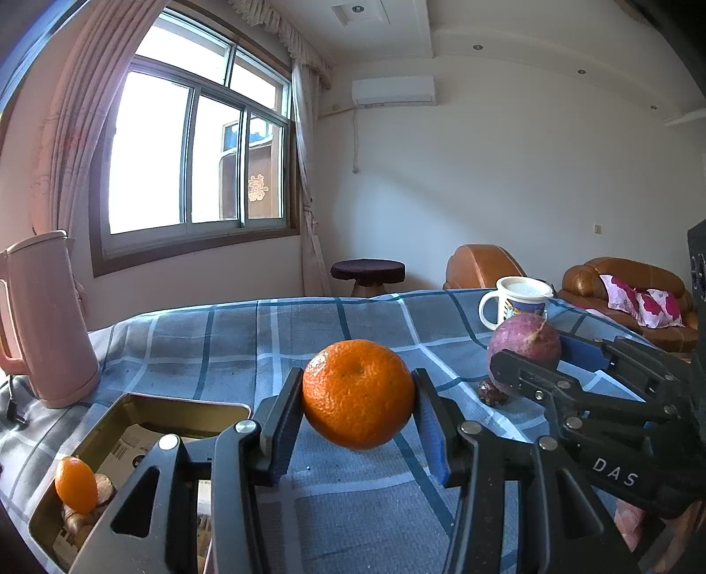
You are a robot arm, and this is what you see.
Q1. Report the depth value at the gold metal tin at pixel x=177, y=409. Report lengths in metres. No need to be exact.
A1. approx. 0.19 m

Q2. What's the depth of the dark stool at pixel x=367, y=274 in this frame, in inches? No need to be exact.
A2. approx. 83 in

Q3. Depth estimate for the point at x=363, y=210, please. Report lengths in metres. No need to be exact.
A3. approx. 2.51 m

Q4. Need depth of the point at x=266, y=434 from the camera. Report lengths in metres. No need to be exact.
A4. approx. 0.07 m

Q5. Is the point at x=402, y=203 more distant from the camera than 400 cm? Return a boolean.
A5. false

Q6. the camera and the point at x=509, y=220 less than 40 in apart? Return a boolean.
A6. false

